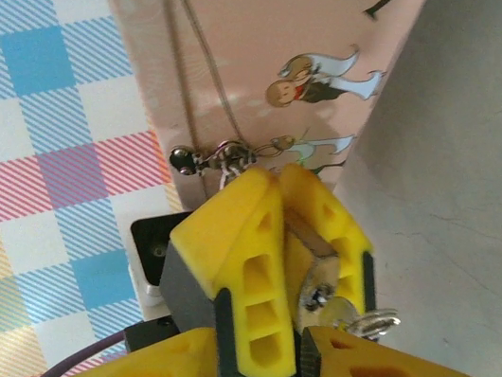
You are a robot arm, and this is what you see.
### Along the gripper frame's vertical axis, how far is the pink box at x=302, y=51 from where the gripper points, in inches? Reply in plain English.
The TCP, moving up or down in the gripper's frame to center on the pink box at x=302, y=51, needs to go 2.6in up.

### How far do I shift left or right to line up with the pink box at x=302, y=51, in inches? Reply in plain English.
Taken left-right from the claw, the pink box at x=302, y=51 is located 0.5in to the right.

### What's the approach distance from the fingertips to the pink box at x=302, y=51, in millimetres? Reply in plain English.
Counting only the direction the gripper points, the pink box at x=302, y=51 is ahead of the jaw tips by 56mm.

